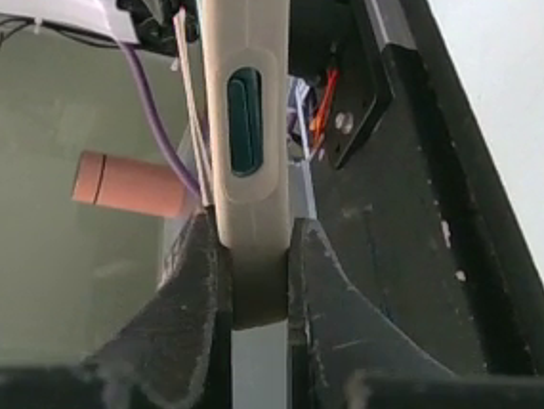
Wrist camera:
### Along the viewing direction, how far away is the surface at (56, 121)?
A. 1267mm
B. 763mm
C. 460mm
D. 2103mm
A

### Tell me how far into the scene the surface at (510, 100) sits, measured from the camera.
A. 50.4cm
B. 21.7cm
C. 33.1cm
C

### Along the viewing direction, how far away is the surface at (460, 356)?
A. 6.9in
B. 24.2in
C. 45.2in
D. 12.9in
D

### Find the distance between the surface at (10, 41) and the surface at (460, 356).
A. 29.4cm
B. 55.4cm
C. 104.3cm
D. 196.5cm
C

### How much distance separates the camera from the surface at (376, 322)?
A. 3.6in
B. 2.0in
A

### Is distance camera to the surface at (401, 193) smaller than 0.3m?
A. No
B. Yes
A

